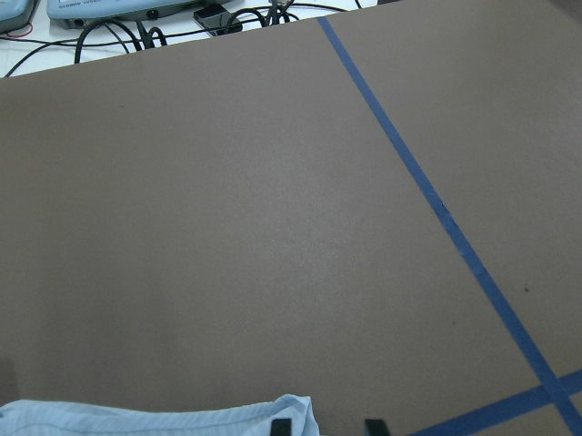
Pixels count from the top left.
Given the spot at <331, 119> and the spot at <312, 259>, return the one closer to the camera. spot at <312, 259>
what is distance of the spot at <363, 42> to the camera
(in inches) Round it. 17
How far does the spot at <78, 370> lie from the point of view of this shot? (in inches) Round it. 10
Range to the spot at <547, 111>? (in inches) Round it. 14
Estimate how far from the lens the spot at <360, 392> is. (in inches) Round it. 9
dist the spot at <78, 370> to the spot at <331, 119>? (in inches) Round it. 10
I'd like the distance from the camera to the spot at <326, 34>. (in inches) Round it. 17
How far is the spot at <360, 392> to the spot at <547, 111>? (in inches) Round it. 12
